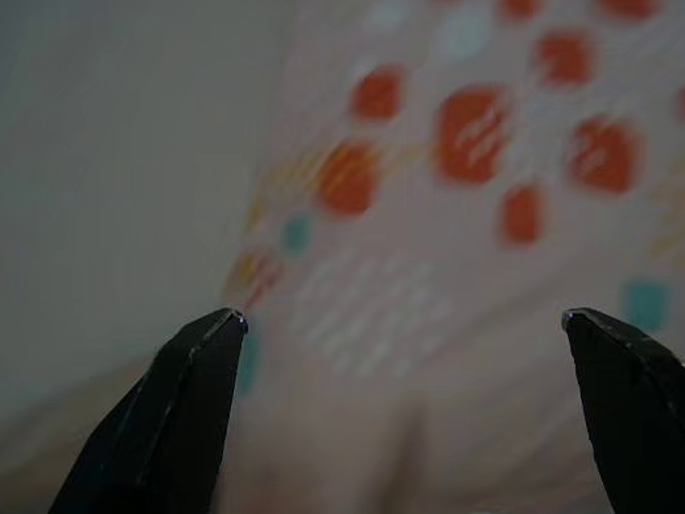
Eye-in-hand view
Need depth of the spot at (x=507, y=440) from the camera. I'd say 9.9 inches.
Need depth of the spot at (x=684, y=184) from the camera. I'd say 9.7 inches.
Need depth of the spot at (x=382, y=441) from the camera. I'd say 9.5 inches.
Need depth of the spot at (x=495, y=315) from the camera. I'd say 9.5 inches.
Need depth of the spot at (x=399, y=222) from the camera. I'd say 9.7 inches.
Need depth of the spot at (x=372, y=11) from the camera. I'd say 11.1 inches.
